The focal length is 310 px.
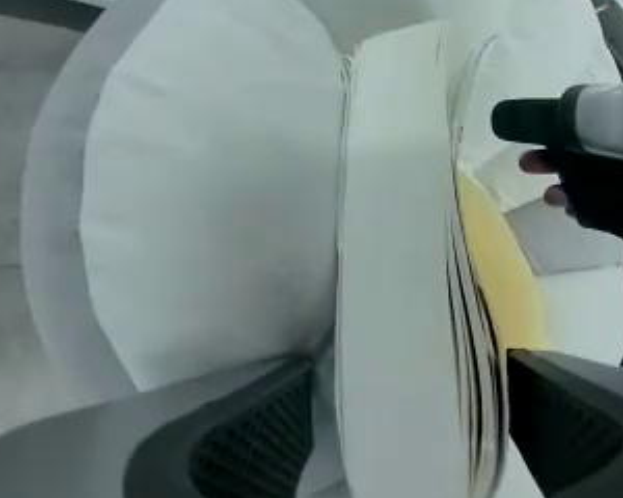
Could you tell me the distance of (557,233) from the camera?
19.36 inches

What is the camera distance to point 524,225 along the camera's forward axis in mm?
502

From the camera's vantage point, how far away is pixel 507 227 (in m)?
0.489

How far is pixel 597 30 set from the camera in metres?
0.301

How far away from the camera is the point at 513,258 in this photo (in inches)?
17.20
